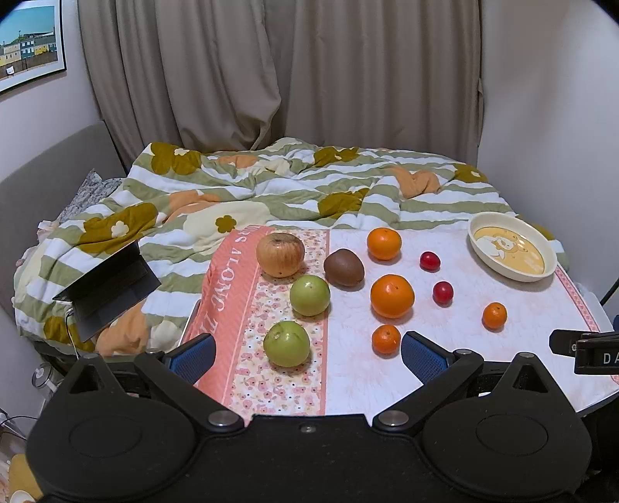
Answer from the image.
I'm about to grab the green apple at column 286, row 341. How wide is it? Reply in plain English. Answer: The true width of the green apple at column 286, row 341 is 2.1 in.
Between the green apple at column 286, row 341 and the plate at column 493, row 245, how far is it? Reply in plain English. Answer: The estimated distance from the green apple at column 286, row 341 to the plate at column 493, row 245 is 17.1 in.
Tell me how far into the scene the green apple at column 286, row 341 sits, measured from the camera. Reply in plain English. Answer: Judging by eye, the green apple at column 286, row 341 is 12.1 in from the camera.
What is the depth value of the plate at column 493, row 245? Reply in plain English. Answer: From where the picture was taken, the plate at column 493, row 245 is about 18.8 in away.
